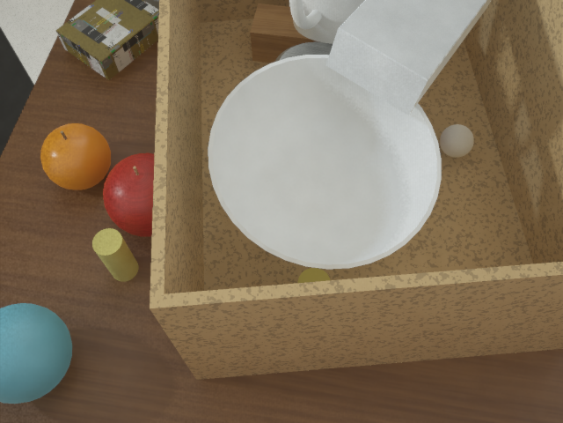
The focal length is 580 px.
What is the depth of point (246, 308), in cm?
32.6
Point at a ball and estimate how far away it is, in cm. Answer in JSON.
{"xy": [32, 352], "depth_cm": 41.0}
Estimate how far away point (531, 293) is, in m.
0.343
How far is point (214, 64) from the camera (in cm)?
61.9
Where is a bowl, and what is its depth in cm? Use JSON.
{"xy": [322, 166], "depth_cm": 43.6}
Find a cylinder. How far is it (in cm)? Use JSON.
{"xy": [115, 255], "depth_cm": 46.1}
